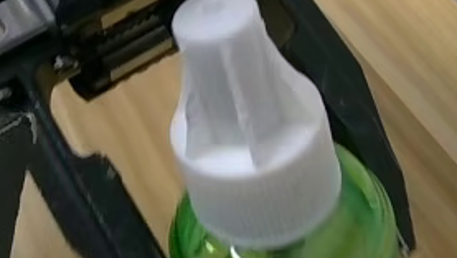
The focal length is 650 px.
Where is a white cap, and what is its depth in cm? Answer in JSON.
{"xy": [253, 143], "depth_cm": 11.0}
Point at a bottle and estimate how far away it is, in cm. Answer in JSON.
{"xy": [282, 230], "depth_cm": 11.8}
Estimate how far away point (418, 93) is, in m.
0.330
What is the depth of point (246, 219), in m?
0.116
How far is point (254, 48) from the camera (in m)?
0.104
